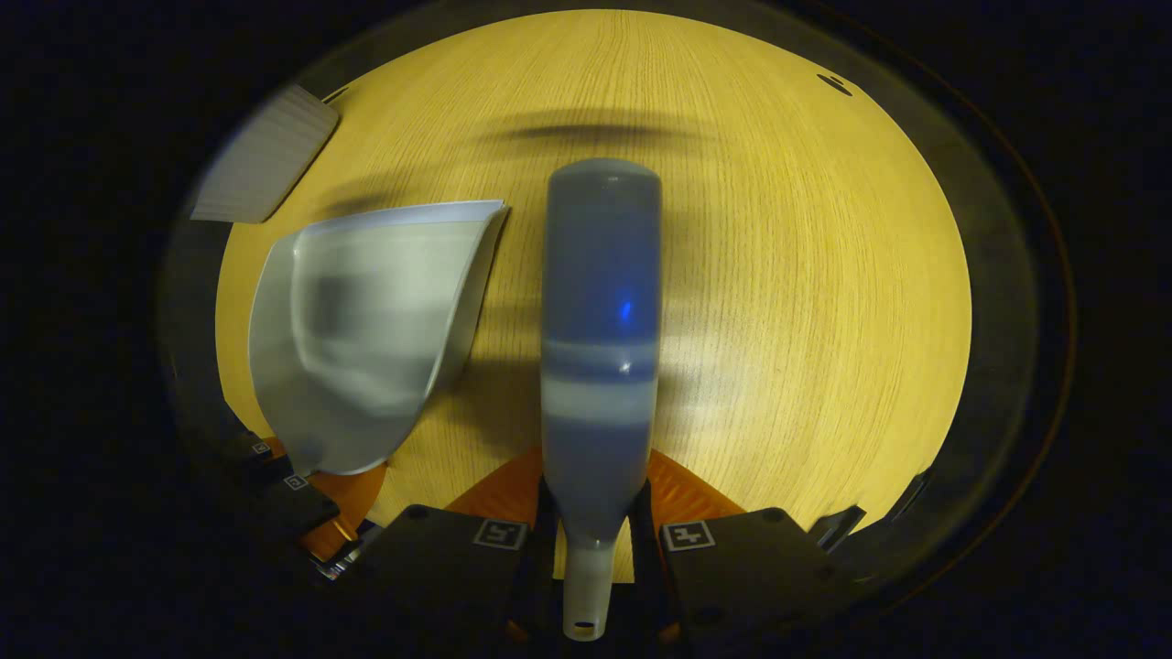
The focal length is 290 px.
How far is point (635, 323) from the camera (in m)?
0.078
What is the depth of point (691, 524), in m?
0.065
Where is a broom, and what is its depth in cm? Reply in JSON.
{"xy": [600, 311], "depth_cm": 7.6}
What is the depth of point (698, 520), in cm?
7.2
